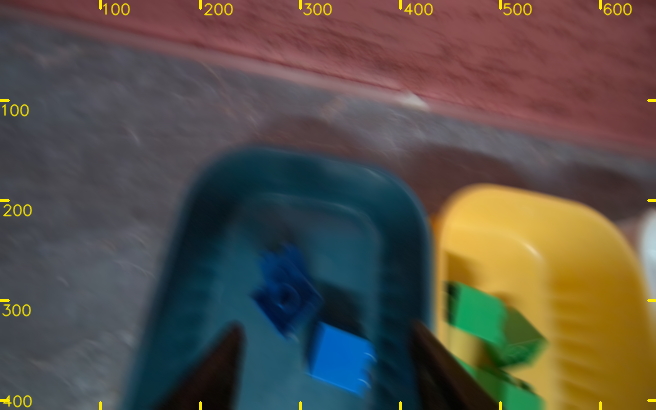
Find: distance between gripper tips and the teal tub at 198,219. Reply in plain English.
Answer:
I estimate 11.2 cm.
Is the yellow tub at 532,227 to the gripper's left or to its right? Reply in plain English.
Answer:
right
